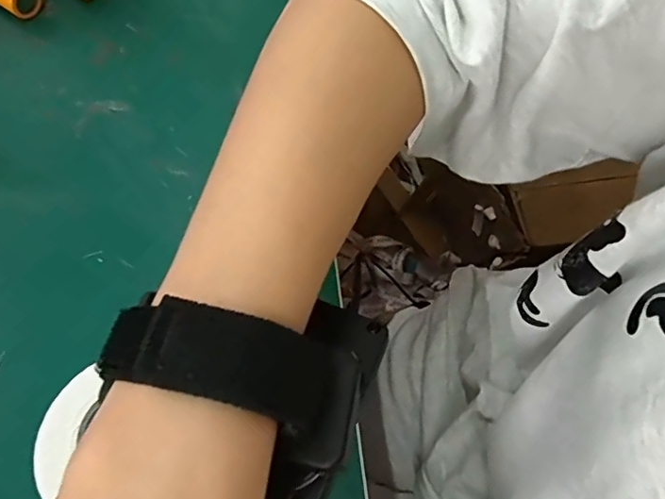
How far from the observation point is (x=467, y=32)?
0.173 metres

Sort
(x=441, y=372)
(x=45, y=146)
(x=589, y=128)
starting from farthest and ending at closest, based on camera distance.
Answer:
(x=441, y=372), (x=45, y=146), (x=589, y=128)

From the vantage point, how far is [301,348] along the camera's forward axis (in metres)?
0.138

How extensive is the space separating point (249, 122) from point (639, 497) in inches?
7.03

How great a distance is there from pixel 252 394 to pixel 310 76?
95 mm

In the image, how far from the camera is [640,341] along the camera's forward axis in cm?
18.5

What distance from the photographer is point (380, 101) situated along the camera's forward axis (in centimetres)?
16.4

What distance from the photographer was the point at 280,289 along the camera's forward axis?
14.1cm

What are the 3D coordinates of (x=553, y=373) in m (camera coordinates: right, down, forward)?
(0.103, 0.058, 0.250)

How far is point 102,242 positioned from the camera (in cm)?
29.4

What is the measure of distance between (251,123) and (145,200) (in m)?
0.160

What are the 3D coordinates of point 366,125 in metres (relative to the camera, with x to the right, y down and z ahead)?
(0.011, -0.038, 0.161)

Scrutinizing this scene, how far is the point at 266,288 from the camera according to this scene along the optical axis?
0.139m

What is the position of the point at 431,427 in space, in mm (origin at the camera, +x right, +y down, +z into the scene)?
(79, 142, 430)

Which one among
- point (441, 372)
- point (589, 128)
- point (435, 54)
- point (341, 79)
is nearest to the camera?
point (341, 79)

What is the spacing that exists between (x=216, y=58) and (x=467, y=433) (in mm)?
309

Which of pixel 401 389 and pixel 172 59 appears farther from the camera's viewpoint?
pixel 401 389

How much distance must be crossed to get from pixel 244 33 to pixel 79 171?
0.435ft

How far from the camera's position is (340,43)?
164 mm

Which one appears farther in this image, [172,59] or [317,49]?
[172,59]

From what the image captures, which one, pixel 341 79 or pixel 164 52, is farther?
pixel 164 52

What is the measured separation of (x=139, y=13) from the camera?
339 mm

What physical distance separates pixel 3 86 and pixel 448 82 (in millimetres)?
285
